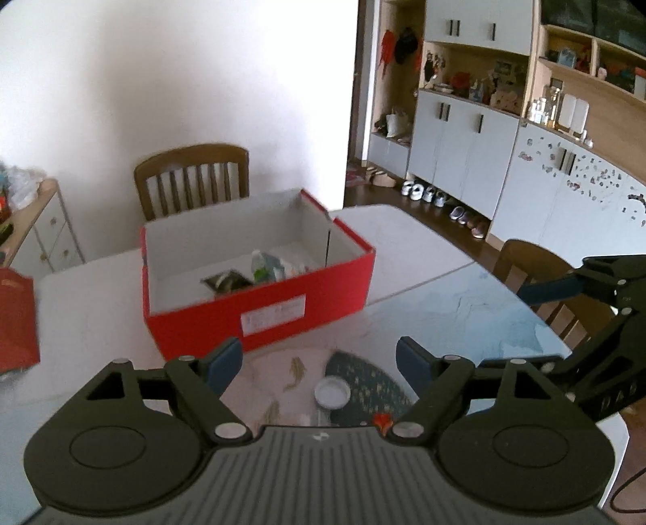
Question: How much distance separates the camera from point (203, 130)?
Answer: 101.2 centimetres

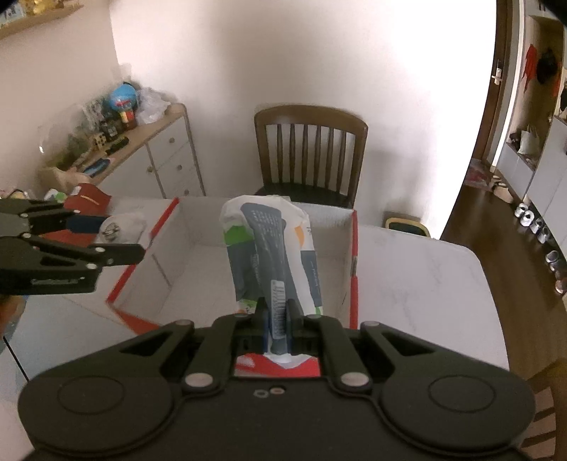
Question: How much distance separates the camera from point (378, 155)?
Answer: 102.2 centimetres

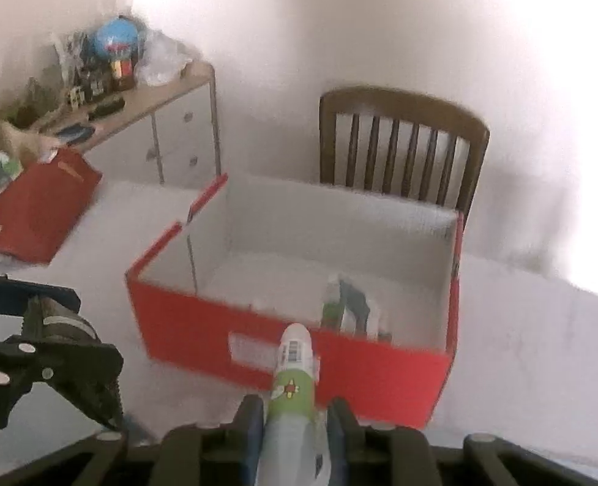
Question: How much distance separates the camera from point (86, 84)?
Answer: 108.0 centimetres

